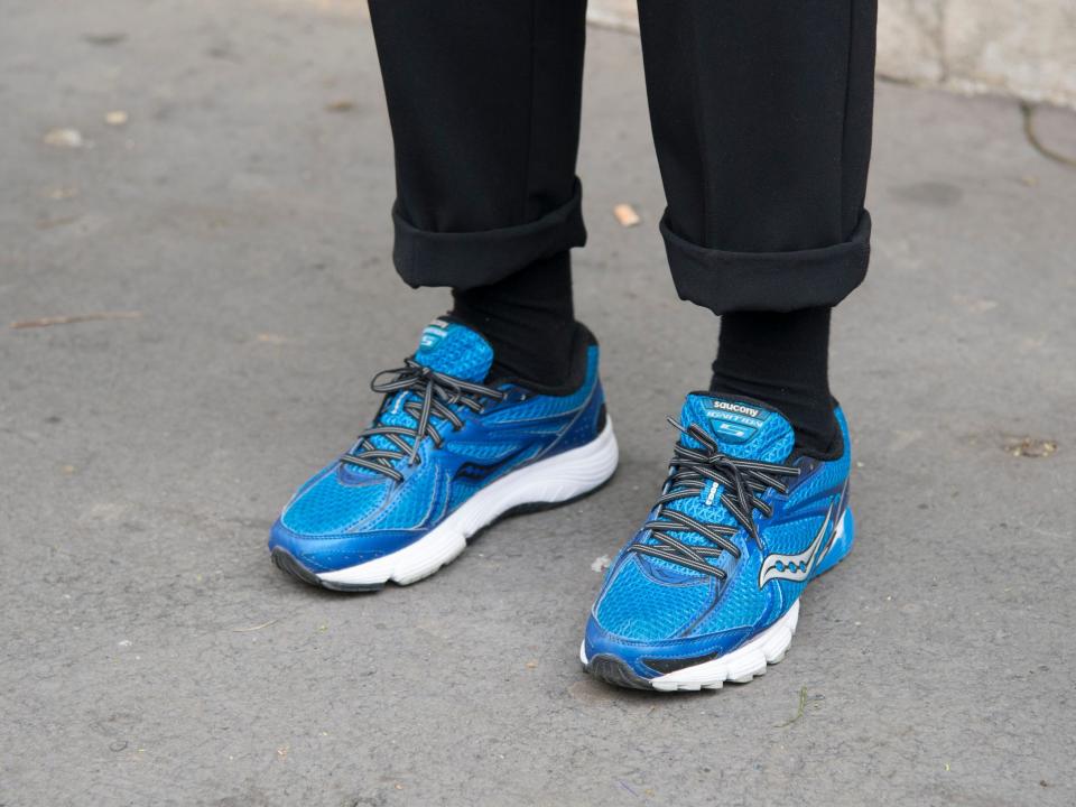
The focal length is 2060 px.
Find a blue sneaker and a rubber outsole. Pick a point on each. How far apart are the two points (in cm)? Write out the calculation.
Blue sneaker: pixel (444, 463), depth ≈ 158.3 cm
Rubber outsole: pixel (466, 534), depth ≈ 160.1 cm
Offset across the image ≈ 5.8 cm
Depth offset = 160.1 - 158.3 = 1.8 cm
Distance = √(offset across the image² + depth offset²) = √(5.8² + 1.8²) = 6.1 cm
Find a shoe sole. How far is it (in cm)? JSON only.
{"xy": [474, 516], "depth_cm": 161.1}
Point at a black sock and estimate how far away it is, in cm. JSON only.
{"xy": [781, 369], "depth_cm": 150.7}
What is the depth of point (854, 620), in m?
1.511
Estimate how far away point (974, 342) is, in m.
1.928
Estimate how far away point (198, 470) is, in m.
1.727
